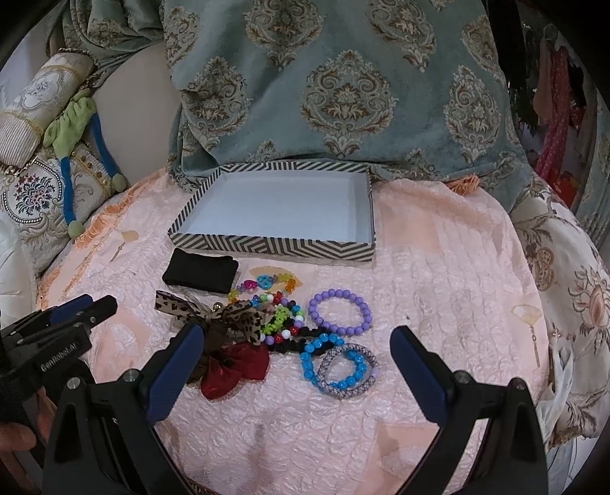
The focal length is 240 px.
[INFO] farther of the leopard bow at pixel (213, 314) and the teal patterned blanket at pixel (343, 87): The teal patterned blanket.
[INFO] the red bow at pixel (232, 371) distance from lens: 0.20 metres.
[INFO] viewer distance to the striped box at pixel (267, 245): 0.32 metres.
[INFO] camera-to-black pouch at pixel (200, 275) distance: 0.30 metres.
